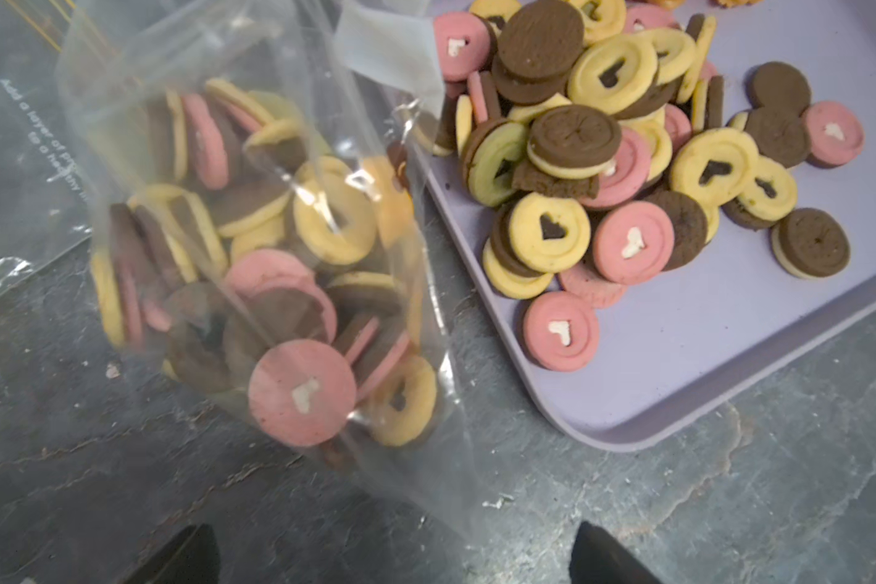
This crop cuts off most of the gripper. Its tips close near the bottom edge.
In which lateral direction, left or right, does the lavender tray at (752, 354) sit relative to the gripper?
Right.

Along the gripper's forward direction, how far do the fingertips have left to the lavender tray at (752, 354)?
About 86 millimetres.

